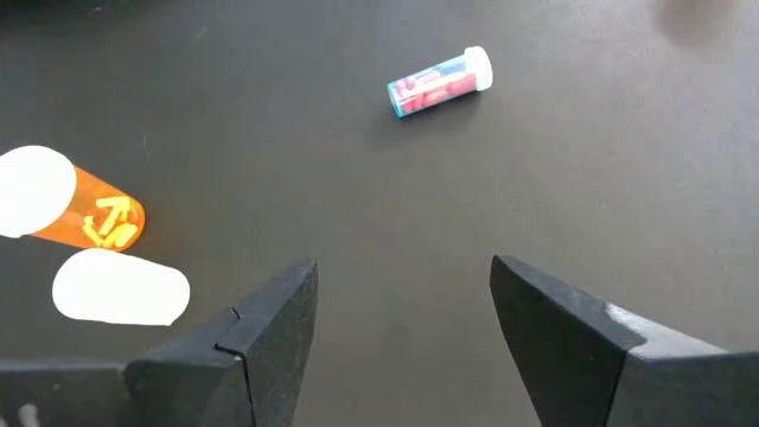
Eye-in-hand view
Q1. If the orange bottle at pixel (77, 211) should be pushed away from the pink bottle at pixel (439, 83), do the fingers go on its left or right side in the camera image?
A1. right

Q2. Suppose the orange bottle at pixel (77, 211) leans over sideways onto the pink bottle at pixel (439, 83). Which side of the orange bottle at pixel (77, 211) should be propped, left or right, camera's view?
A2. right

